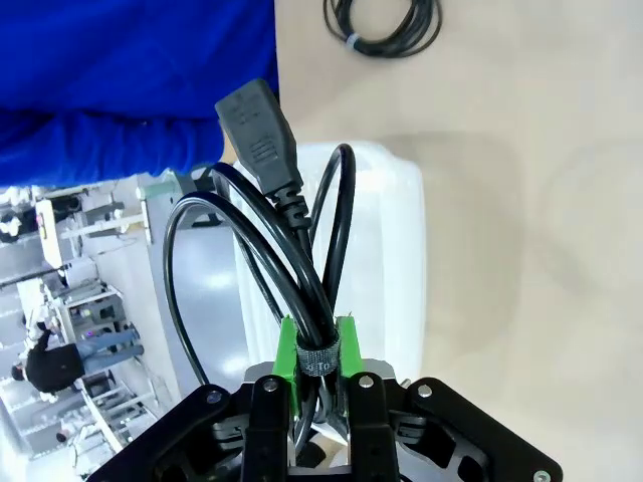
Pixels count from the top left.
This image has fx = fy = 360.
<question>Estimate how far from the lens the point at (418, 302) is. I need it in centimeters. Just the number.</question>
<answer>38.9</answer>
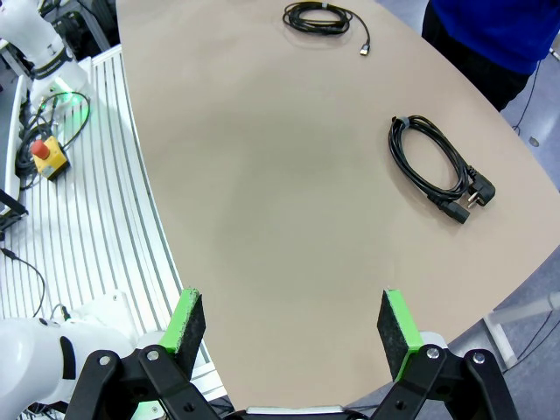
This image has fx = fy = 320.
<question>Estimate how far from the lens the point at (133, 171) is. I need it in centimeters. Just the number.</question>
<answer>62.9</answer>
